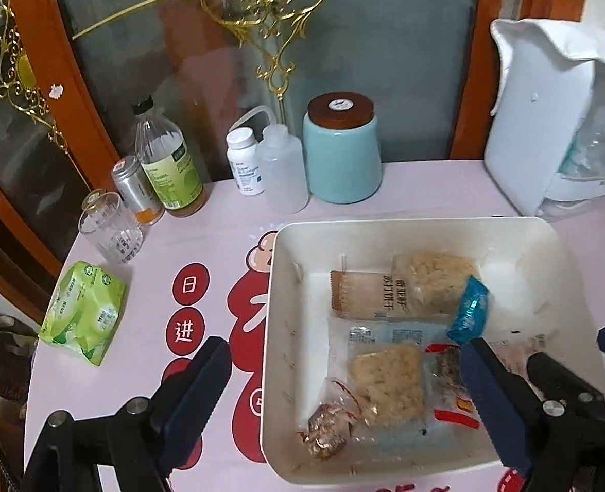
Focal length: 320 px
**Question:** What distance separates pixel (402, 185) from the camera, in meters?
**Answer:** 0.473 m from the camera.

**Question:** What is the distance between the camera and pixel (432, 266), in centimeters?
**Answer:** 32.6 cm or so.

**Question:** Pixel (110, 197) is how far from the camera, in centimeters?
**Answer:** Approximately 43.2 cm.

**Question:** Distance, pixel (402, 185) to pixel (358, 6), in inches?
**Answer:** About 11.1 in apart.

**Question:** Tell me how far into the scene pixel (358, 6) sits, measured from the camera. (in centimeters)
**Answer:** 34.0 cm.

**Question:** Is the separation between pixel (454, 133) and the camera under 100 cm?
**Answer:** yes

